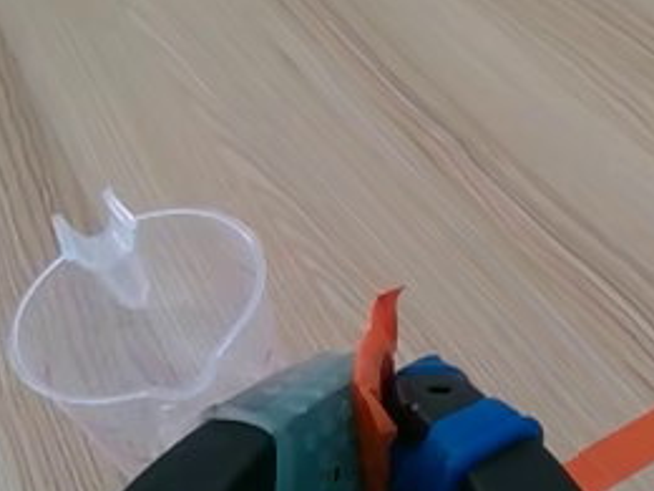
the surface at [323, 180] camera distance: 514 mm
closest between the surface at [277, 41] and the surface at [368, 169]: the surface at [368, 169]
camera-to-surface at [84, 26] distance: 691 mm
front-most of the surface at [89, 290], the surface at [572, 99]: the surface at [89, 290]
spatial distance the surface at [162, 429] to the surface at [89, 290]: 79 mm
